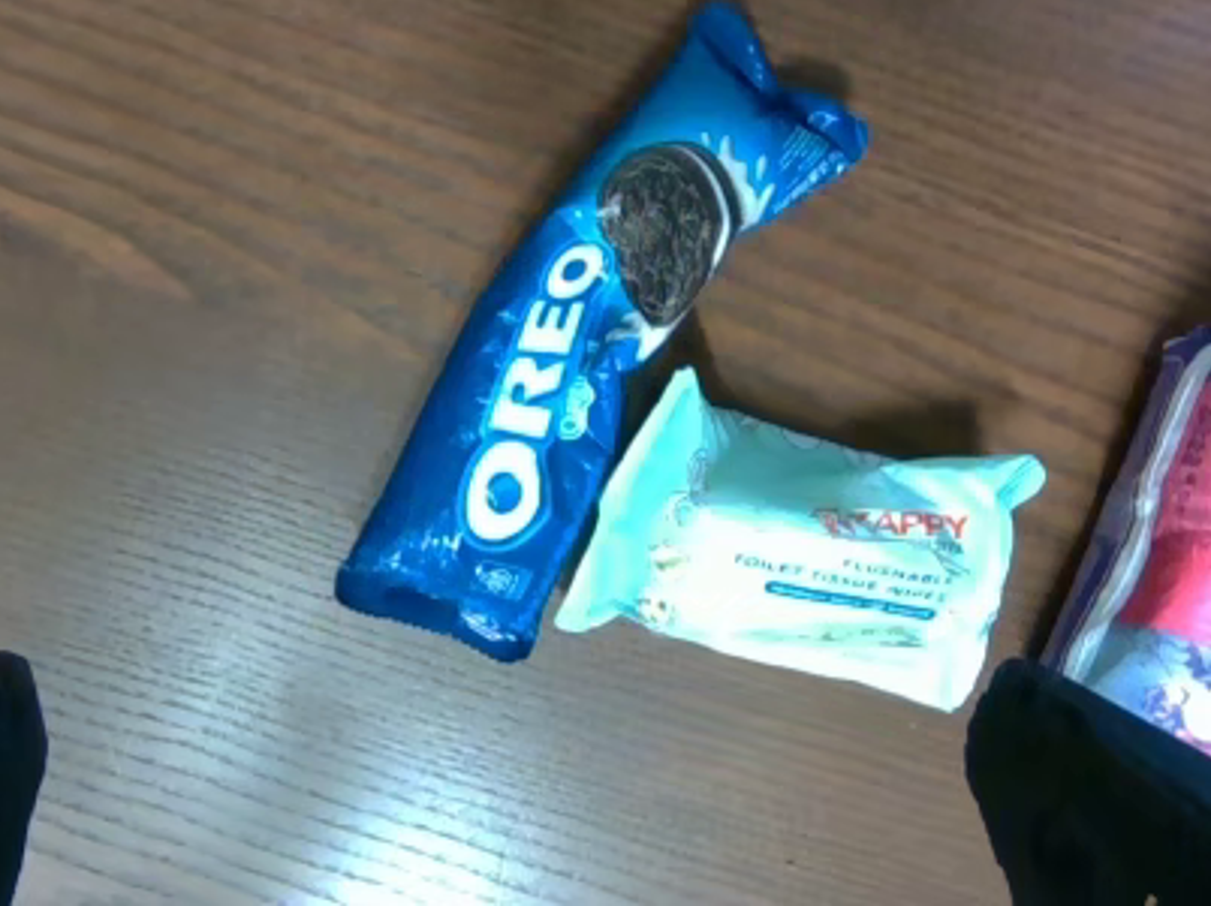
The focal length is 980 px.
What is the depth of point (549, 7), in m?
0.29
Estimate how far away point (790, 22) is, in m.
0.29
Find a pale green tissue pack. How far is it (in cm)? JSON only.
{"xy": [805, 555], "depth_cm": 26.2}
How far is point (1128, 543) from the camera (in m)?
0.27
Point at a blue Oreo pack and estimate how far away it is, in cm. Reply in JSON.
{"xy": [730, 142], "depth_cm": 26.2}
